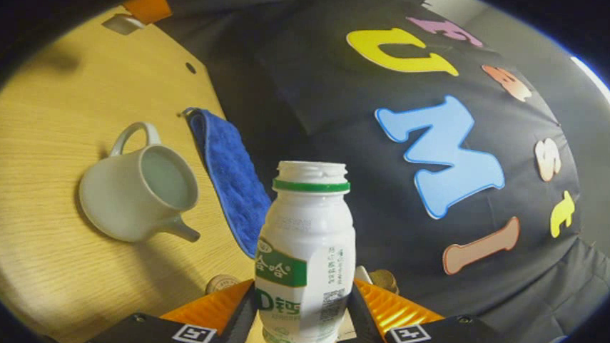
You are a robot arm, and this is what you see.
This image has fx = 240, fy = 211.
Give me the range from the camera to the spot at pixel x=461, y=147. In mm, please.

About 552 mm.

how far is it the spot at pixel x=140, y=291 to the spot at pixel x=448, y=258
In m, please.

Best guess: 0.636 m.

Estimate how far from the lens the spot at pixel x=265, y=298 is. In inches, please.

I'd estimate 4.3 in.

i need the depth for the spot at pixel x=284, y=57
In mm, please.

Its depth is about 708 mm.

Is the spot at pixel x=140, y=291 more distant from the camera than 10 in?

no

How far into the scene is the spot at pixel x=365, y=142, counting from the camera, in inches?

The depth is 23.6 in.

